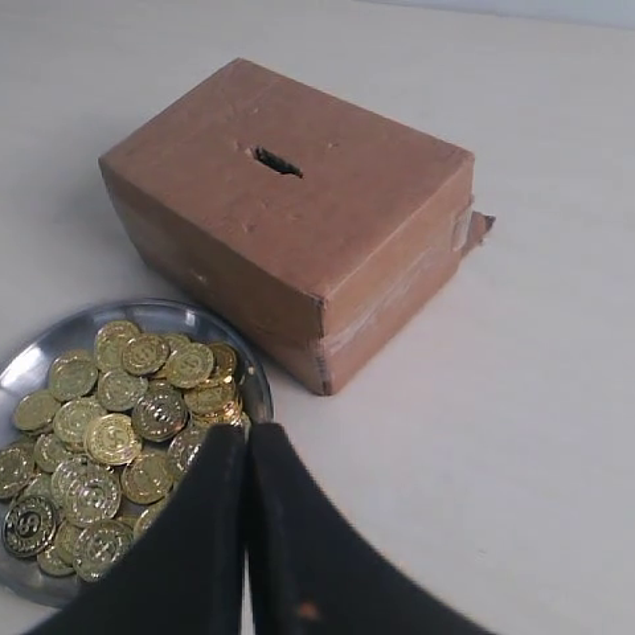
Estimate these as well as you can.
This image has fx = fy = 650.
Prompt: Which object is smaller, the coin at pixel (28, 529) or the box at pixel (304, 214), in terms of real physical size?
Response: coin

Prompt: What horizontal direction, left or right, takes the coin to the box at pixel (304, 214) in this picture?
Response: right

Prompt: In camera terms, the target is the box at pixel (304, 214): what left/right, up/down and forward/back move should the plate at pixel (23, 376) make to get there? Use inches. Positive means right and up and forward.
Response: (7.3, 4.0, -3.8)

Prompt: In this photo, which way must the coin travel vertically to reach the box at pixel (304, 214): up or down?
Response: up

